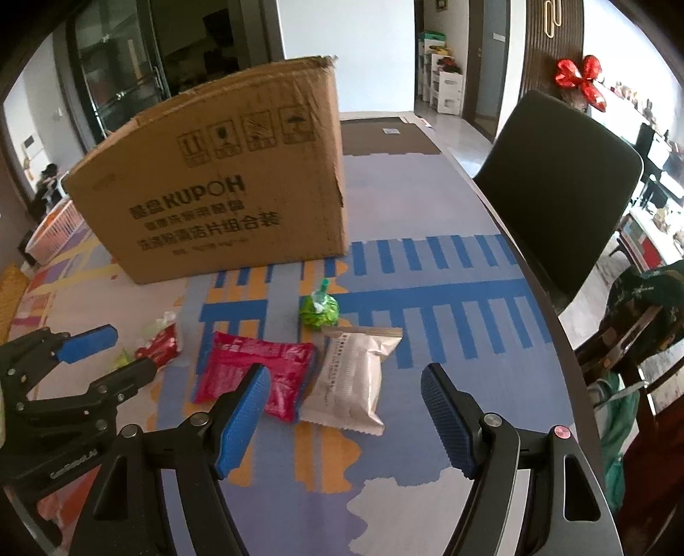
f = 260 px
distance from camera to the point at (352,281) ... 20.3cm.
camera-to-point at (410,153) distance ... 33.0cm.
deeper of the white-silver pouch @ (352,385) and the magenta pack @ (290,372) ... The magenta pack.
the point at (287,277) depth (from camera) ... 21.0cm.
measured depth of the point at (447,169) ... 30.0cm.
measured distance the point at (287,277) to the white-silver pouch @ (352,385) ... 11.1cm.
